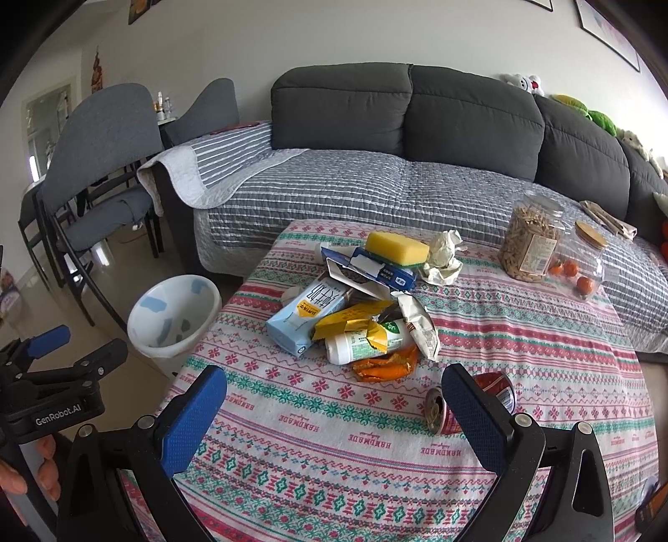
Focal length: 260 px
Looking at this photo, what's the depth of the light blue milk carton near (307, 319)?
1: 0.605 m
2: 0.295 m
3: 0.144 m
2
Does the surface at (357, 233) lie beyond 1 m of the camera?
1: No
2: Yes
1
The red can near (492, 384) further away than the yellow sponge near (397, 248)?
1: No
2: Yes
1
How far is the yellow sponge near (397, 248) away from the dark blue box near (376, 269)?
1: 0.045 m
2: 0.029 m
1
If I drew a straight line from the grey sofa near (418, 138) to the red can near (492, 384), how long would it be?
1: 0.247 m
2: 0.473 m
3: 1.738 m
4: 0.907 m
4
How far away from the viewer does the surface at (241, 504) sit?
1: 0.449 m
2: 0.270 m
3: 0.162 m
3
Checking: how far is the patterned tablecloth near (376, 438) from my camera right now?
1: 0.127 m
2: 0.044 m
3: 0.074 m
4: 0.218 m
4
